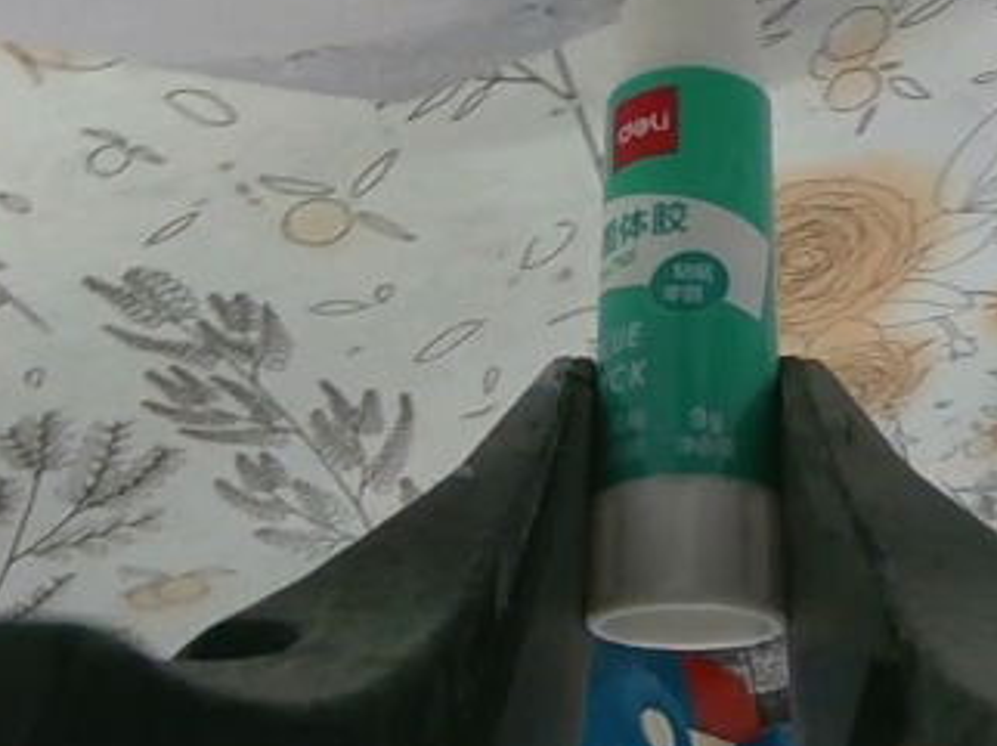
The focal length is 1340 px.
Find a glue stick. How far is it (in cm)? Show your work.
Pixel: (685, 515)
Edges: (599, 309), (775, 309)
Size in pixels = 775 - 599 = 176 px
Real size ≈ 1.8 cm
Depth = focal length · real size / size in pixels = 1340 · 1.8 / 176 = 13.7 cm
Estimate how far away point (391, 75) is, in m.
0.17
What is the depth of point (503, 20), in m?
0.16
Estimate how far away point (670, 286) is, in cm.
13.7
